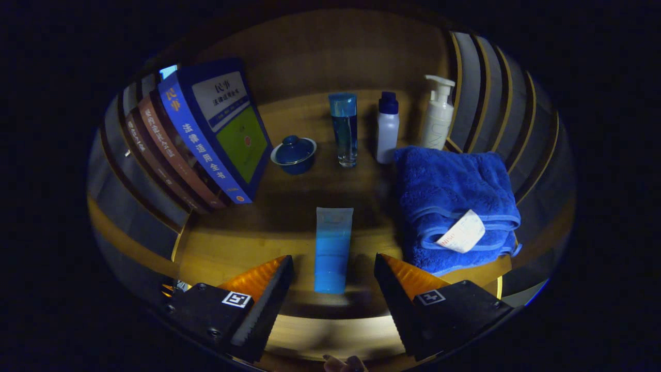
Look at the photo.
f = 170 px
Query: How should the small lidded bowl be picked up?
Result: Gently and upright, keeping the lid from slipping off.
Query: Depth to the surface at column 326, row 221, please. Give it in cm. Reply in plain English.
Result: About 20.9 centimeters.
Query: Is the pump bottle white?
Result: Yes, it's white.
Query: Report the depth value at the surface at column 331, row 108. Give it in cm. Reply in plain English.
Result: Looks like 18.6 centimeters.
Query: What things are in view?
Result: Books, a lidded bowl, tubes, bottles, a folded towel with a white item on it, and gripper jaws.
